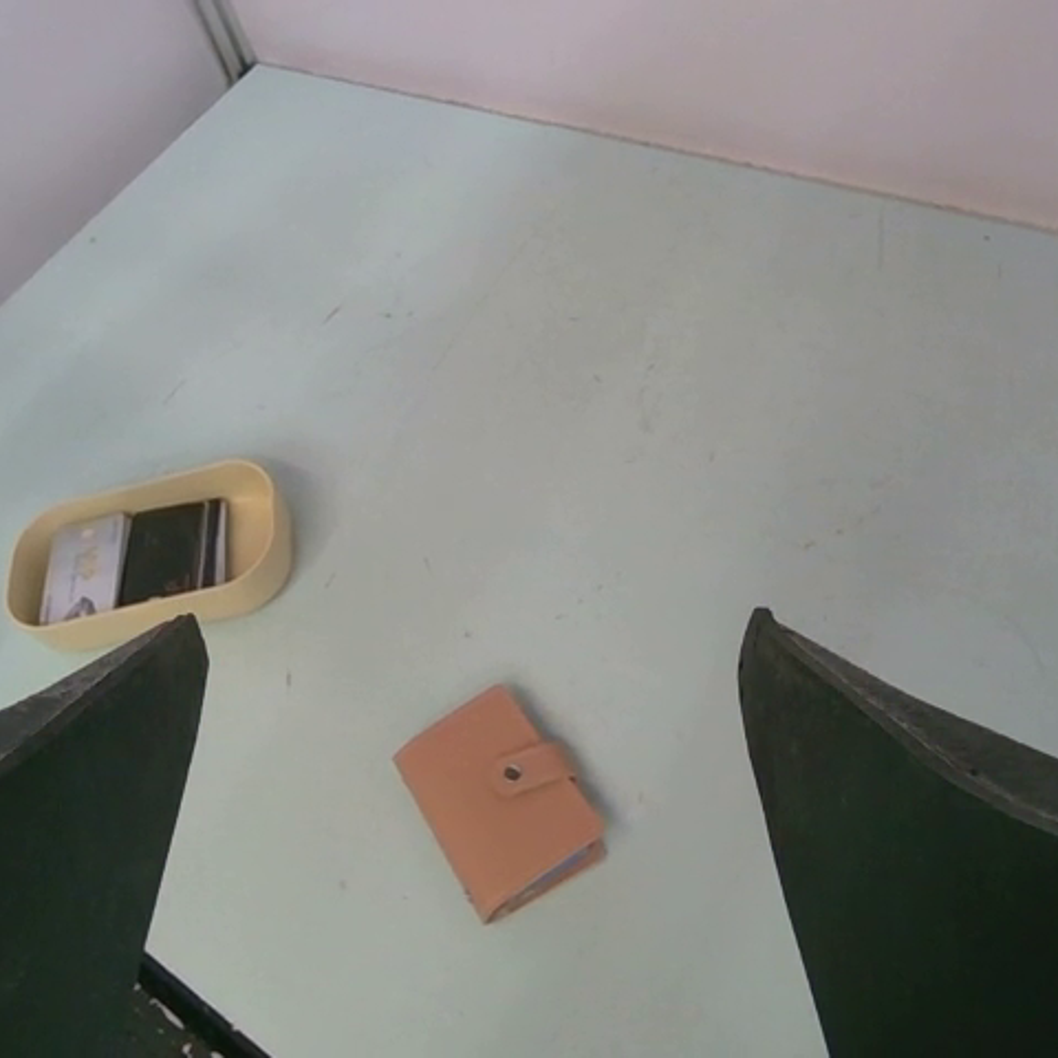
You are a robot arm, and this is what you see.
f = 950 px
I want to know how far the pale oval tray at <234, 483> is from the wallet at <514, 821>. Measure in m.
Around 0.311 m.
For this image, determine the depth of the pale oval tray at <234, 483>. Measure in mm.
Around 662 mm.
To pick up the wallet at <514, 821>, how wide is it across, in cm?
Around 8.2 cm.
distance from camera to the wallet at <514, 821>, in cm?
Around 49.8 cm.
